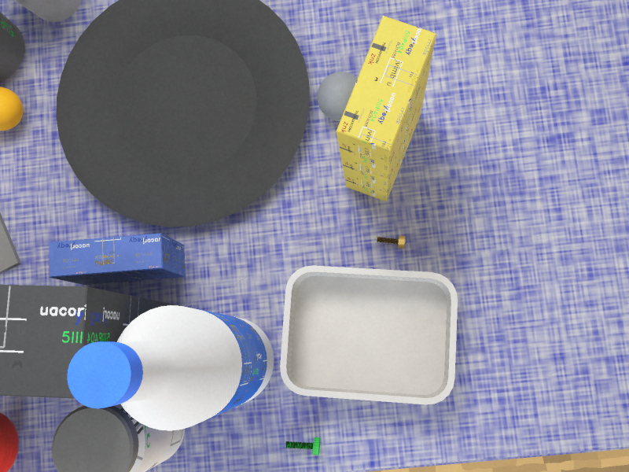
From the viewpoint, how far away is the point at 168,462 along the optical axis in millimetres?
611

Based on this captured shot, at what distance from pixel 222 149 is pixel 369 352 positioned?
0.225 m

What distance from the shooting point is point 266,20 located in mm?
650

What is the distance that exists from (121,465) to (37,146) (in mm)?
328

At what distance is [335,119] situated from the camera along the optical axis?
2.051 ft

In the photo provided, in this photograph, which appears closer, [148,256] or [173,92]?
[148,256]

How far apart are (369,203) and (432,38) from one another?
19.1 cm

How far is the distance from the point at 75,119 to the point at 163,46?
0.106 metres

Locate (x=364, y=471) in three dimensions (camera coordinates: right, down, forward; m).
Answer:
(0.042, 0.199, 0.598)

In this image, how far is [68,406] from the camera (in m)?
0.626

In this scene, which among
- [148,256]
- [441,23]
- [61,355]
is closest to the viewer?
[61,355]

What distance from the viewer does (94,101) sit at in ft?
2.157

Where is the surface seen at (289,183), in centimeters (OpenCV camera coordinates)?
(-2.2, -4.7, 64.0)

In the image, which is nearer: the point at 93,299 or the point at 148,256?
the point at 93,299

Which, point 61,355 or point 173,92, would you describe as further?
point 173,92

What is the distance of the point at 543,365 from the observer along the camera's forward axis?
0.597 meters

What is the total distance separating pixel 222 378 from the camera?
1.396 ft

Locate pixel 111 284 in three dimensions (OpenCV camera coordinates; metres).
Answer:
(-0.183, 0.044, 0.640)

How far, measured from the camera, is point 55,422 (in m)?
0.625

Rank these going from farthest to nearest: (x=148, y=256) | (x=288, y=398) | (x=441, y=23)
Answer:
(x=441, y=23) → (x=288, y=398) → (x=148, y=256)

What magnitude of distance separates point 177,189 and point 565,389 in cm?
37.8

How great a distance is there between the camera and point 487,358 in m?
0.602

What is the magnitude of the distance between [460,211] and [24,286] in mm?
366
